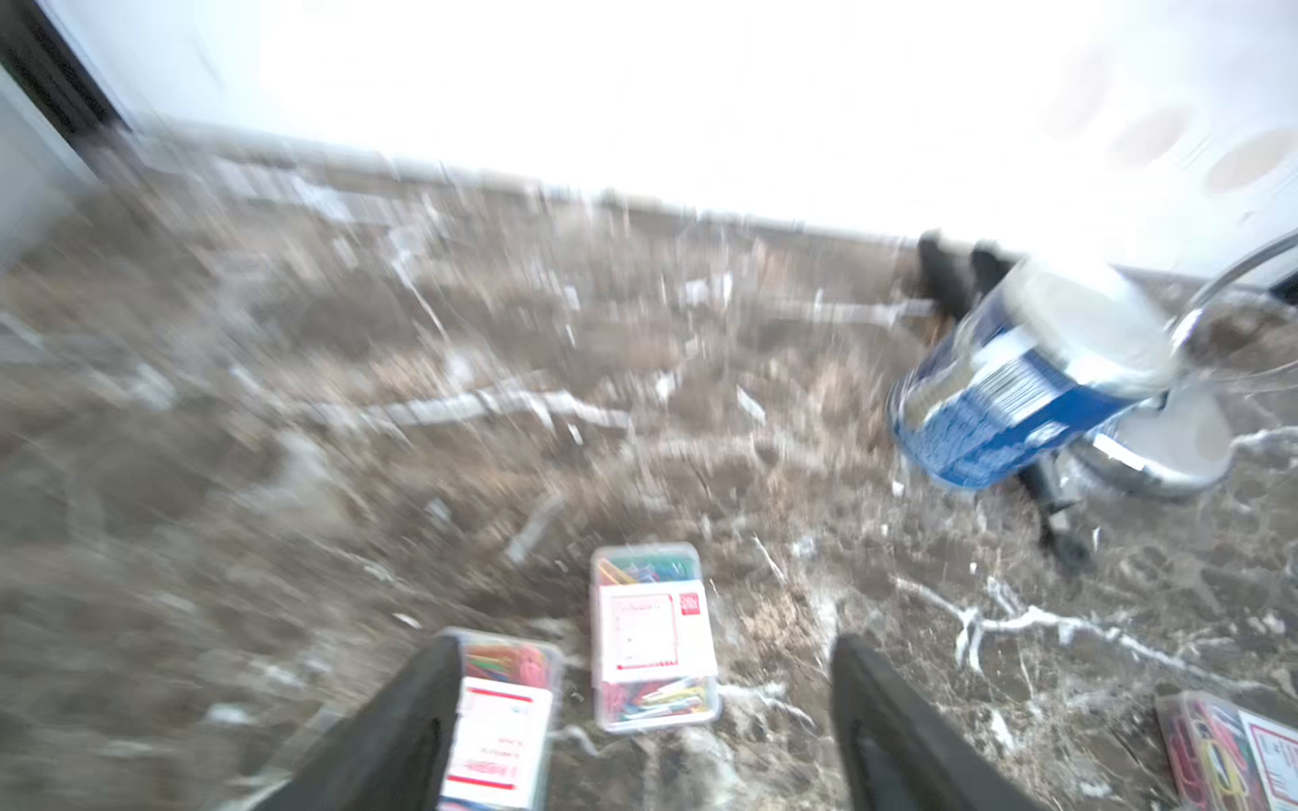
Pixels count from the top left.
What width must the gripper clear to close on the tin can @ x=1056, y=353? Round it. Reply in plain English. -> Probably around 8 centimetres.
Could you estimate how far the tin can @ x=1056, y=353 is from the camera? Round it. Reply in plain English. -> Looks like 21 centimetres.
